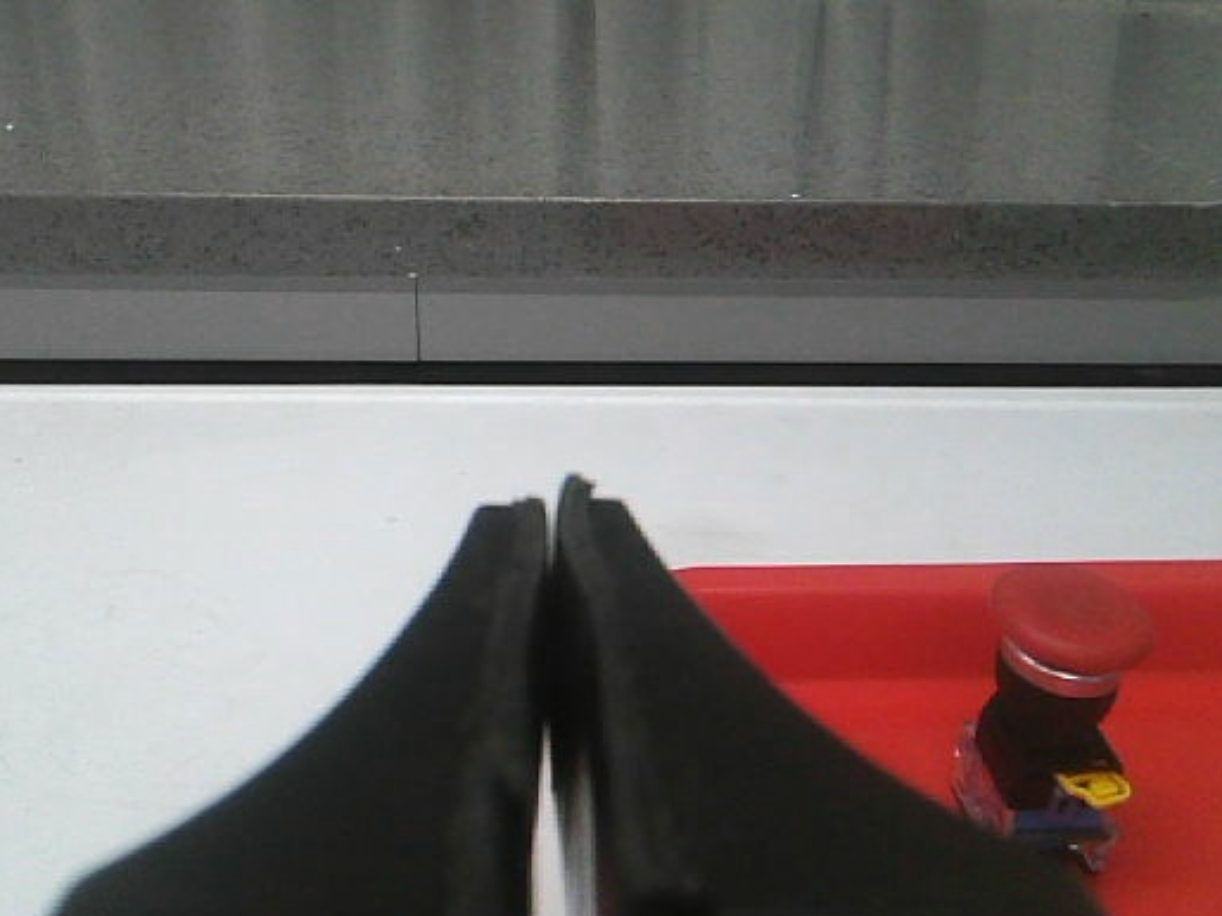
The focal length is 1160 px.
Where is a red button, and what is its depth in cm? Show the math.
Location: (1059, 611)
Endpoints: (1000, 620), (1149, 620)
Size in pixels = 1149 - 1000 = 149 px
Real size ~ 3.6 cm
Depth = focal length * real size / size in pixels = 1160 * 3.6 / 149 = 28.0 cm
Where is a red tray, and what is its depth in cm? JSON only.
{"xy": [881, 651], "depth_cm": 37.8}
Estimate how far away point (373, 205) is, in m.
0.531
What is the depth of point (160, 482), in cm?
48.8
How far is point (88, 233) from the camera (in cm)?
53.5
